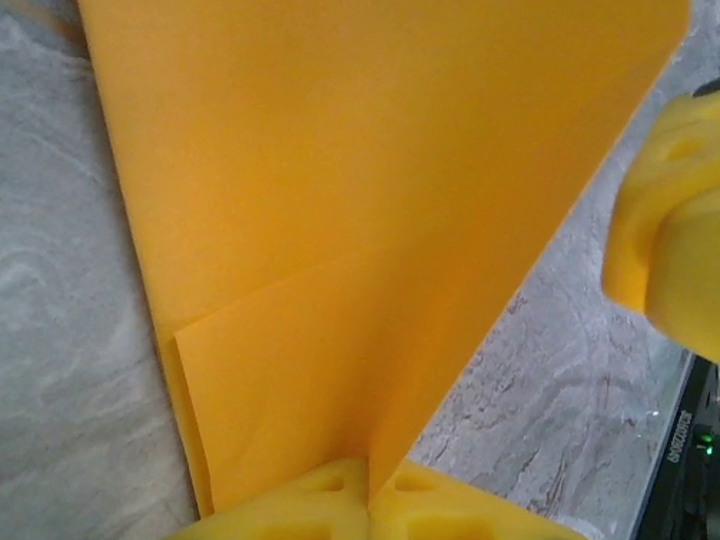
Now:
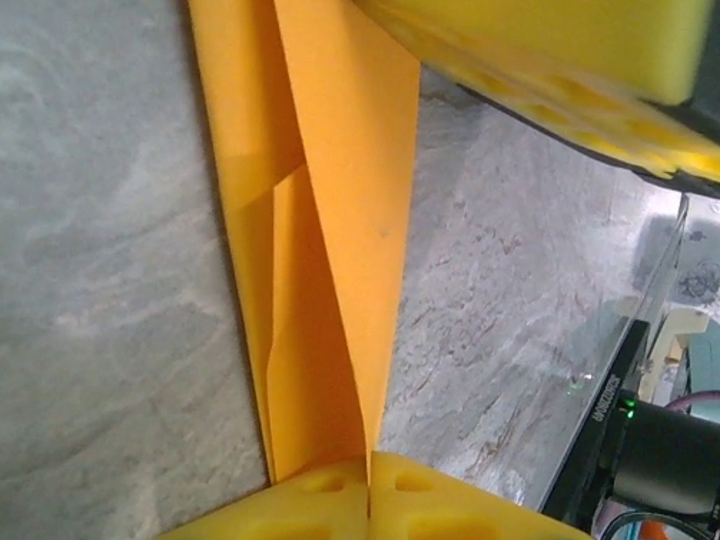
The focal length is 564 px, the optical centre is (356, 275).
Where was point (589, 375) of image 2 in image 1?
[650, 416]
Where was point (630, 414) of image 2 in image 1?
[709, 451]
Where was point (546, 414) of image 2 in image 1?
[603, 463]
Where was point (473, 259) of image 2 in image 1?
hidden
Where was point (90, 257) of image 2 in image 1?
[95, 391]
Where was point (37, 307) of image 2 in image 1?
[56, 437]
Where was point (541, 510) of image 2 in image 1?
out of view
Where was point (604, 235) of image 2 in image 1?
hidden
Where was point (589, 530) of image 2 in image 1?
out of view
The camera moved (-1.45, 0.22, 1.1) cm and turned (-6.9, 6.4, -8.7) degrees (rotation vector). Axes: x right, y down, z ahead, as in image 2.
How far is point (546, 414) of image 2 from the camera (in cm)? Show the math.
Match in image 1: (603, 463)
Lens distortion: small
Without the rotation = (603, 463) rotated by (6.9, -6.4, 8.7) degrees = (501, 412)
Parallax in x = 501 - 546 = -45 px
Pixels from centre = 501 - 356 = 145 px
Depth = (focal length * move right - pixels from centre * move ahead) / parallax = (564 * (-1.45) - 145 * 1.1) / (-45) = (-817.8 - 159.5) / (-45) = -977.3 / (-45) = 21.7 cm
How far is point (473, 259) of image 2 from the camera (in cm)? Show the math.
Match in image 1: hidden, so can't triangulate
Estimated depth: about 12.9 cm
